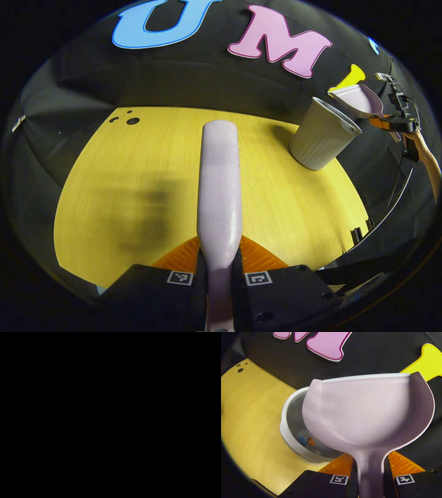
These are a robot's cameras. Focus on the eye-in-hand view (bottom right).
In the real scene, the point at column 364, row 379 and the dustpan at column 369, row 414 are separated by 0.073 m, point to point.
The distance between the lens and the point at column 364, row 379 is 0.172 m.
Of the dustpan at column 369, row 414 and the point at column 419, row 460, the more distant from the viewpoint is the point at column 419, row 460.
